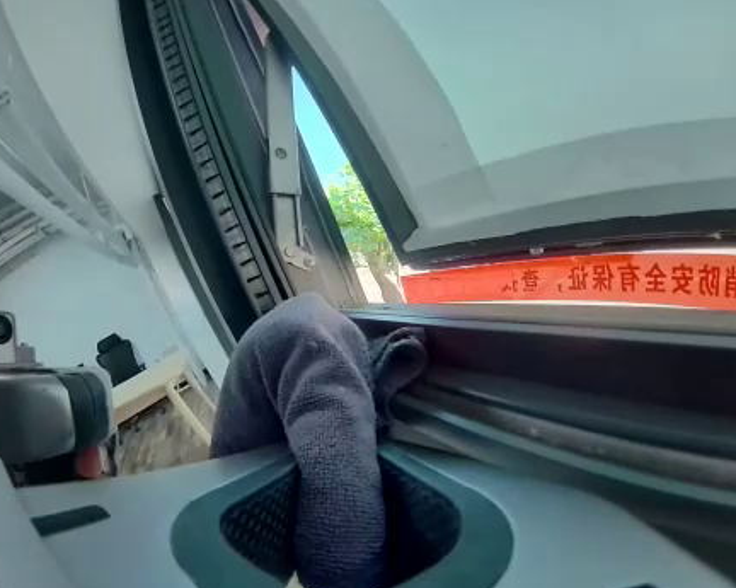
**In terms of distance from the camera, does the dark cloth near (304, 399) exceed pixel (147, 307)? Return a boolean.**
False

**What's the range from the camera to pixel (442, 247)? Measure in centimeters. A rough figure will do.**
It's about 24 cm away.

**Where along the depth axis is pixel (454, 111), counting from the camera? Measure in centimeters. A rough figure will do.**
I'd estimate 20 cm.

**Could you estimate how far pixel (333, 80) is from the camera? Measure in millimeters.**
Roughly 228 mm from the viewpoint.

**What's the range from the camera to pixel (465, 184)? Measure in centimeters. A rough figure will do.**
I'd say 23 cm.

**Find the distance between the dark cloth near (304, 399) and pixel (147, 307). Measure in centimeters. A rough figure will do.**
My estimate is 404 cm.

